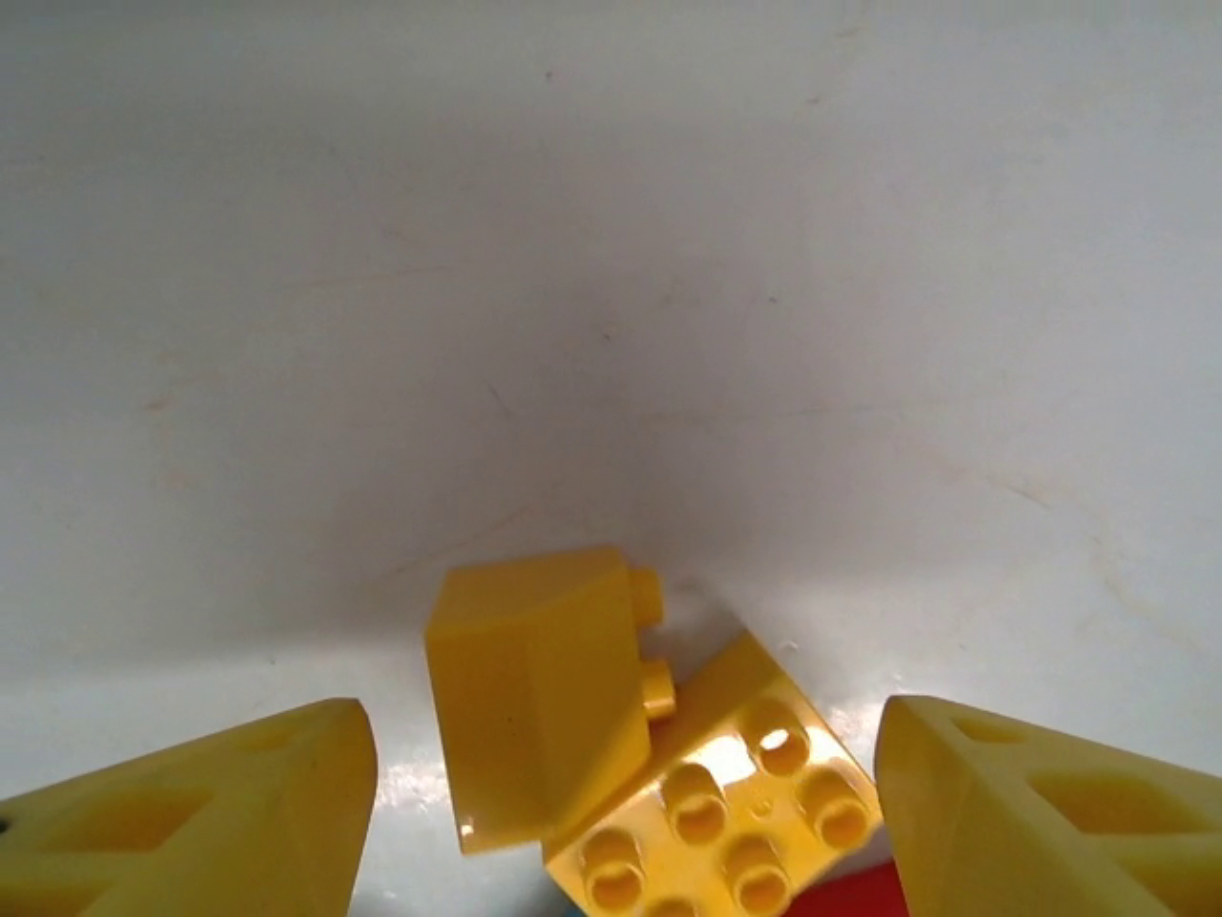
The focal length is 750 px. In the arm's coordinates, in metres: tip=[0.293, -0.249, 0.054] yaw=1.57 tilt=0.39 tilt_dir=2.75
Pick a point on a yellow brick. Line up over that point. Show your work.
Yellow brick: pixel (749, 797)
Spot straight below the gripper: (607, 689)
Offset right in the image ≈ 0.022 m
Offset up in the image ≈ -0.020 m
Image right, in the arm's axes = (cos(yaw), sin(yaw)) = (cos(1.57), sin(1.57)) = (0.001, 1.000)
Image up, in the arm's axes = (-sin(yaw), cos(yaw)) = (-1.000, 0.001)
Move = offset right × image right + offset up × image up = 0.022 × (0.001, 1.000) + (-0.020) × (-1.000, 0.001) = (0.020, 0.022) m
Goal = tip + move = (0.293, -0.249) + (0.020, 0.022) = (0.313, -0.227) m
Distance to move = √(0.020² + 0.022²) = 0.030 m
Lined up before the move (within 0.02 m)? 0.030 ≥ 0.02, so no
